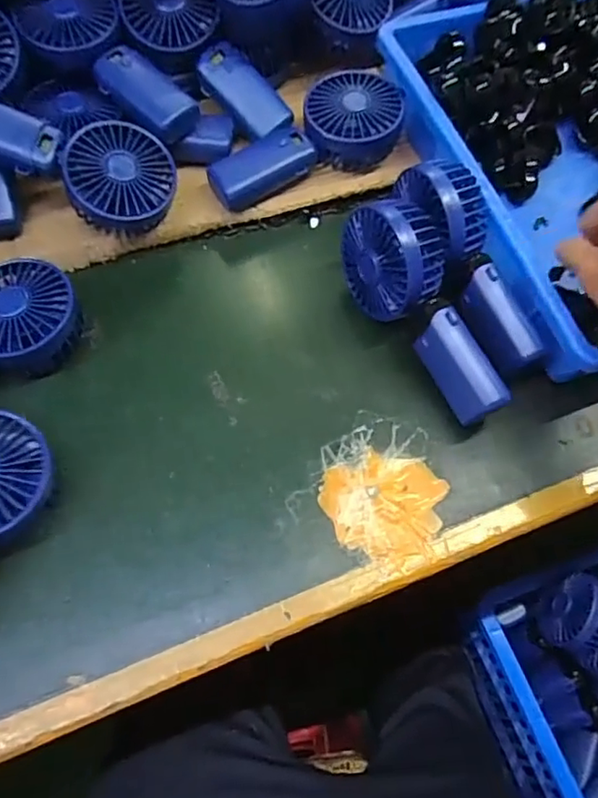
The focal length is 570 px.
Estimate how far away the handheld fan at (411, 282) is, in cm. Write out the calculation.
Edges: (367, 202), (467, 427)
Physical size ≈ 18.8 cm
Size in the image = √((467 − 367)² + (427 − 202)²) = 246 px
Depth = focal length × physical size ÷ size in the image = 570 × 18.8 ÷ 246 = 43.6 cm
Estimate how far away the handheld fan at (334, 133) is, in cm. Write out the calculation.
Edges: (208, 168), (404, 103)
Physical size ≈ 18.0 cm
Size in the image = √((404 − 208)² + (168 − 103)²) = 206 px
Depth = focal length × physical size ÷ size in the image = 570 × 18.0 ÷ 206 = 49.8 cm
